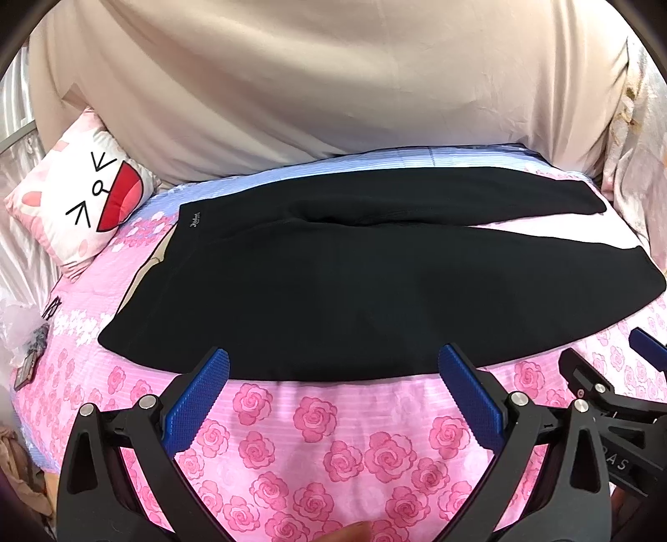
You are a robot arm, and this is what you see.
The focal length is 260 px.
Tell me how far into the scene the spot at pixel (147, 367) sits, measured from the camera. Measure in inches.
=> Somewhere near 8.6 inches.
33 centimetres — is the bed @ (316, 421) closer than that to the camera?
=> yes
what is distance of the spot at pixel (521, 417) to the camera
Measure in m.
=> Its depth is about 0.053 metres.
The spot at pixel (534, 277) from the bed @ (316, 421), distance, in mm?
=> 276 millimetres
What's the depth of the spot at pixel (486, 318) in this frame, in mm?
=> Looks like 211 millimetres.
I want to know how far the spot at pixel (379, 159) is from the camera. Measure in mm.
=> It's about 488 millimetres away.
